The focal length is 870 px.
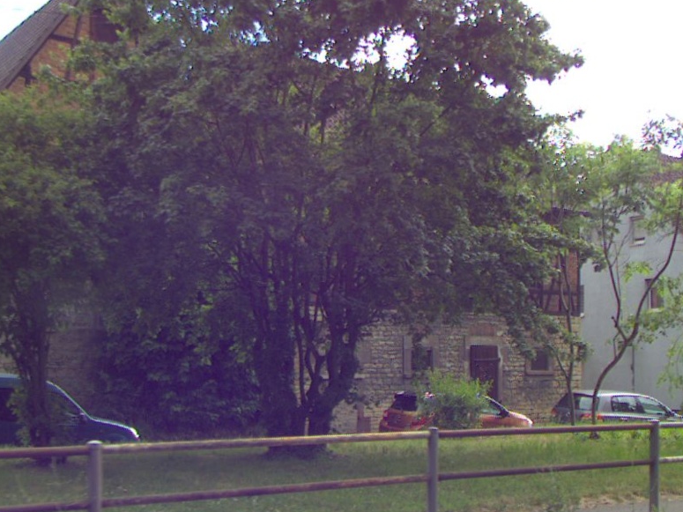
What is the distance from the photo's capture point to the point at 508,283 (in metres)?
10.1

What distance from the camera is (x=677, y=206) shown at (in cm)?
1460

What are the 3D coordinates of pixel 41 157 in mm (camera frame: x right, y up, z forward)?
(-3365, 1075, 9582)

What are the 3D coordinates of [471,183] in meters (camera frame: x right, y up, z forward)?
(1.75, 0.93, 12.36)

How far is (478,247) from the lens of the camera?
10.3 m

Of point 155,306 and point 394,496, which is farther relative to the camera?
point 155,306

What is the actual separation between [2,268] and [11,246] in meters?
0.71

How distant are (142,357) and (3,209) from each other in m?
11.7

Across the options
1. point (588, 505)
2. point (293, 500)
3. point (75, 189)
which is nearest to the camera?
point (293, 500)

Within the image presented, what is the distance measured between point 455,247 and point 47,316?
4.92m

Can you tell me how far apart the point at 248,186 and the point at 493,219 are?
3.59 meters

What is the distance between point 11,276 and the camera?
31.8 feet

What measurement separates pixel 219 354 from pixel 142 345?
75.3 inches

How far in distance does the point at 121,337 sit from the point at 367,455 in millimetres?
11387

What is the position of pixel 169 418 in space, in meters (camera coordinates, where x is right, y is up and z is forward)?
(-4.37, -3.93, 21.40)

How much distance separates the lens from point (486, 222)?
11124 mm

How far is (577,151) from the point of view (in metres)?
14.3

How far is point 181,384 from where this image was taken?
69.8 feet

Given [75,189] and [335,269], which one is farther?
[335,269]

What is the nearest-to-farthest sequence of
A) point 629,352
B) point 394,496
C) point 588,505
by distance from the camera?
point 394,496
point 588,505
point 629,352

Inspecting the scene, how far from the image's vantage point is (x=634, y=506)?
8428 mm

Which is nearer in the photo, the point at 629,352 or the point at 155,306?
the point at 155,306

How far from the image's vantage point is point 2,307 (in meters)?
9.31
